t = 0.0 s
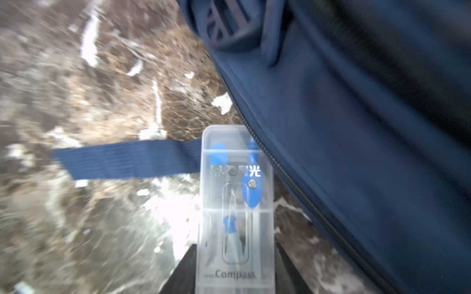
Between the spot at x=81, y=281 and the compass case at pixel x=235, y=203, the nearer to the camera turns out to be the compass case at pixel x=235, y=203.
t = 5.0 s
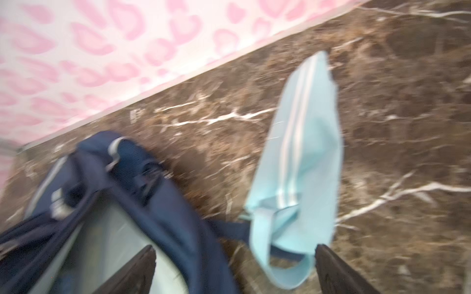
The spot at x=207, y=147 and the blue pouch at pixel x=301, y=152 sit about 0.164 metres from each other.
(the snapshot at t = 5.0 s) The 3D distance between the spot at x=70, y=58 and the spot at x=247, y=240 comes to 0.474 metres.
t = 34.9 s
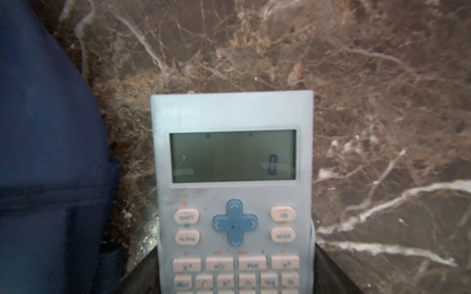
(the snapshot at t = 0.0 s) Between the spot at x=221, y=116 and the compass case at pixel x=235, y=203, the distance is 0.063 metres.
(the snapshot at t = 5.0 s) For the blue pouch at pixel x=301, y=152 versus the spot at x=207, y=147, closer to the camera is the blue pouch at pixel x=301, y=152.
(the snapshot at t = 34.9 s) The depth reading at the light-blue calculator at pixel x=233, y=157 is 0.078 metres.
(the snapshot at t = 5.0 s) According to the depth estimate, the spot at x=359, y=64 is 0.253 metres from the camera.
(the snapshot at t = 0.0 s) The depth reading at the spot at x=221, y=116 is 0.127 metres.
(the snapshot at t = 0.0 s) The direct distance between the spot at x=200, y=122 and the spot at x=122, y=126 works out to 0.063 metres.
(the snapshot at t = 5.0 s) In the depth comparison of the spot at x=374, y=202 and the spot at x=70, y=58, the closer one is the spot at x=374, y=202.
